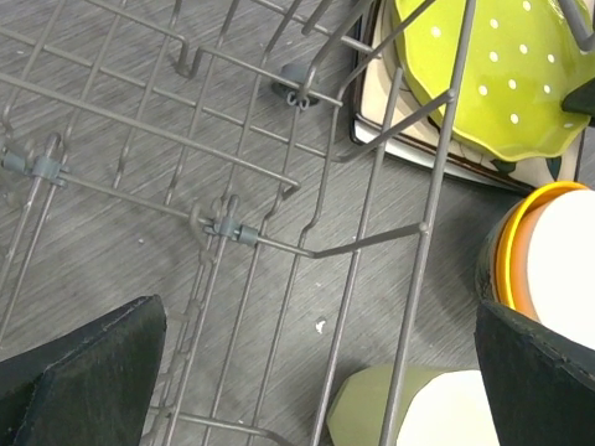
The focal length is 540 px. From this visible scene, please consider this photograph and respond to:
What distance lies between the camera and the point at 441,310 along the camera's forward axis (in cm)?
41.0

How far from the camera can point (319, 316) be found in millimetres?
374

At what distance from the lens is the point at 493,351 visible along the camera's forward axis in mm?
129

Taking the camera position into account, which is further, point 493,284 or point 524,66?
point 524,66

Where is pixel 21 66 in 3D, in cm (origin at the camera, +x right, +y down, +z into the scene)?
(-16.5, -9.4, 33.3)

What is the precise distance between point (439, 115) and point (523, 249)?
0.375 ft

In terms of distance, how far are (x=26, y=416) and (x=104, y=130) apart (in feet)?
0.940

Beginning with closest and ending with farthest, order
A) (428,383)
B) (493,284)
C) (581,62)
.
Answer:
(428,383) < (493,284) < (581,62)

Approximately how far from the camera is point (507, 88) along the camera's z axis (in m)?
0.416

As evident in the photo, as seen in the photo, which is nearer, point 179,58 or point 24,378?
point 24,378

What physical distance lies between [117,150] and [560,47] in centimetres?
36.6

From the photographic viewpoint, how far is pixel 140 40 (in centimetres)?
36.2

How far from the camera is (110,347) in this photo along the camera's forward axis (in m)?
0.114

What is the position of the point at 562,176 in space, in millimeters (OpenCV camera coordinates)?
(221, -39, 434)

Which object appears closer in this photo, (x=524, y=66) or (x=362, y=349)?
(x=362, y=349)

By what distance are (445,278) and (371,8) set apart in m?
0.210

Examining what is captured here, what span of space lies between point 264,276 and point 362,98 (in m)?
0.141

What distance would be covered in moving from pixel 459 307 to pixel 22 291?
0.305m

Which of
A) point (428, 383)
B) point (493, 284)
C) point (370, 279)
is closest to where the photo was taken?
point (428, 383)

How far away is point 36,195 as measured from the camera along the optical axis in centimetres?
32.0

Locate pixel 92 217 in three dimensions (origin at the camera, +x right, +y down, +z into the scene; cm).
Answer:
(-12.4, -0.3, 33.4)

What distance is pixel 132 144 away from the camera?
13.53 inches

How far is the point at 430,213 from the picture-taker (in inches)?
8.68
